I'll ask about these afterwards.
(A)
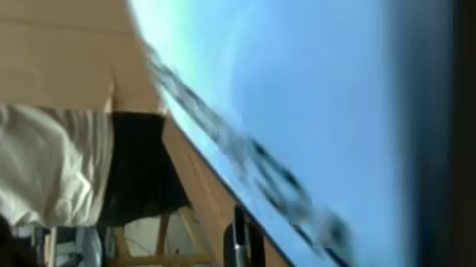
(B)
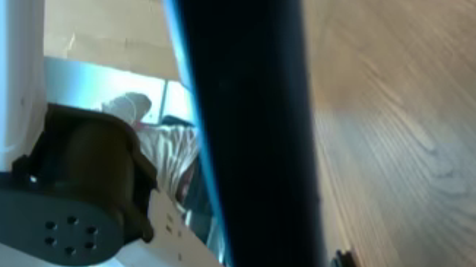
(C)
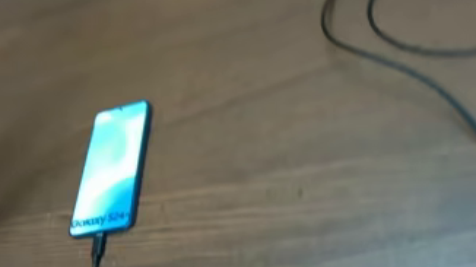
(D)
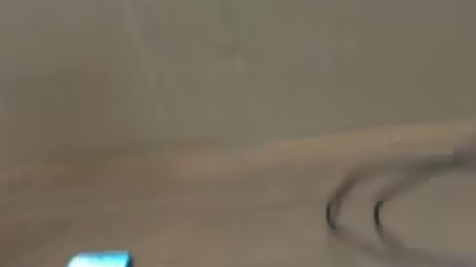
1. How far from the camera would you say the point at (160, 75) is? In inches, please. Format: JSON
{"value_in": 27.5}
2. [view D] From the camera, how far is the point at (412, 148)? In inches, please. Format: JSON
{"value_in": 23.0}
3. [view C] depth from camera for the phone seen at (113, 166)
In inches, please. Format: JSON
{"value_in": 20.4}
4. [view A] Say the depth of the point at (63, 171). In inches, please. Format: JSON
{"value_in": 44.4}
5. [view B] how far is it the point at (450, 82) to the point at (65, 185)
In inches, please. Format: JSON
{"value_in": 14.5}
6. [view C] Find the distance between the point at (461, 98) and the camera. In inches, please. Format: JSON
{"value_in": 15.9}
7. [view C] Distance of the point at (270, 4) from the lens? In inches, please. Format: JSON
{"value_in": 22.7}
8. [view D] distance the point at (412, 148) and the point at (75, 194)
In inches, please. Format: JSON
{"value_in": 18.5}
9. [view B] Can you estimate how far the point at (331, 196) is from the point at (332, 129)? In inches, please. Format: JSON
{"value_in": 4.4}
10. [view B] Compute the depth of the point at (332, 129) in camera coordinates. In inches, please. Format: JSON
{"value_in": 30.0}
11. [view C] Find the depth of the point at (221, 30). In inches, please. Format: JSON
{"value_in": 23.1}
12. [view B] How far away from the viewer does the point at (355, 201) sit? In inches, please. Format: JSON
{"value_in": 24.8}
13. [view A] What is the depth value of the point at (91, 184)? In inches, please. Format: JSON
{"value_in": 45.7}
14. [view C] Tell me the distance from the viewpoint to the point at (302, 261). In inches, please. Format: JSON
{"value_in": 15.1}
